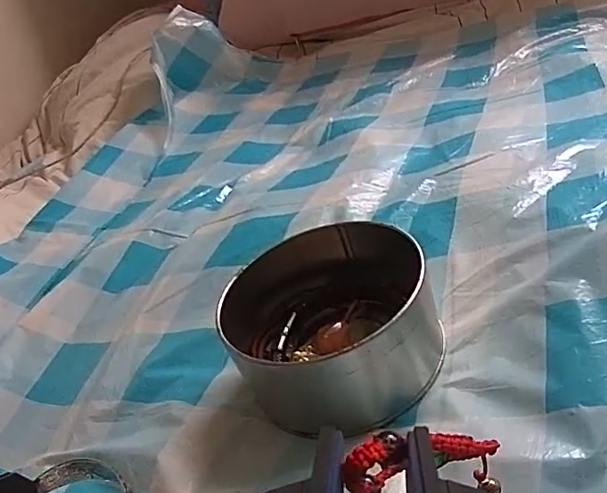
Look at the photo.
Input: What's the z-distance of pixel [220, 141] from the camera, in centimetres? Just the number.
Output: 67.0
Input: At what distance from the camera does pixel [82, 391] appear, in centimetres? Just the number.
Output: 32.5
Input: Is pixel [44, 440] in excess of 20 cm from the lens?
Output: Yes.
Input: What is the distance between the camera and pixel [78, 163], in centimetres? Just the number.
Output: 70.5
